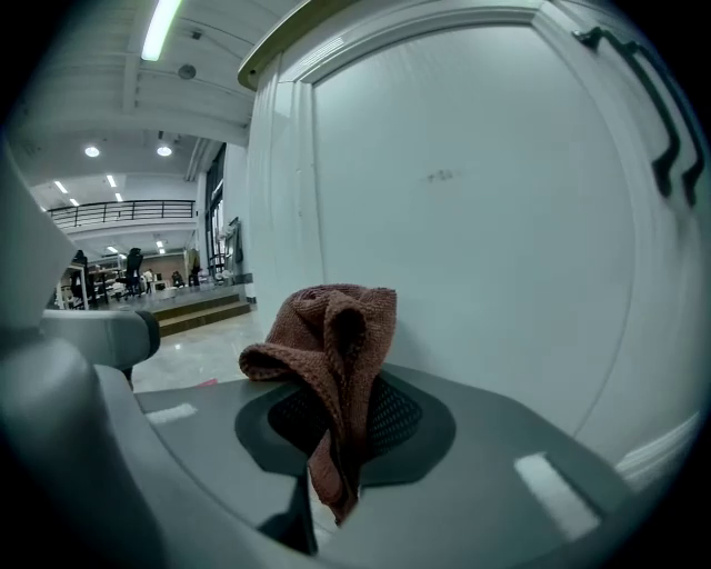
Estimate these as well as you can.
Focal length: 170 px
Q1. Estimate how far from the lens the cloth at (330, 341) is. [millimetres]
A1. Somewhere near 74 mm.

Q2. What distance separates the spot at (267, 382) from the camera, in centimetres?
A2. It's roughly 6.4 cm from the lens.

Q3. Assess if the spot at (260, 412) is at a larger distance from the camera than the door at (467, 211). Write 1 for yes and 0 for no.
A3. 0

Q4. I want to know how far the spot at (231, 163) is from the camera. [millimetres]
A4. Maybe 2511 mm.

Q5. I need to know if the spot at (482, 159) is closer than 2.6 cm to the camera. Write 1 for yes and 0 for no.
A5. 0

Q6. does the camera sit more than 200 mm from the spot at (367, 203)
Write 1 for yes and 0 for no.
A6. 0

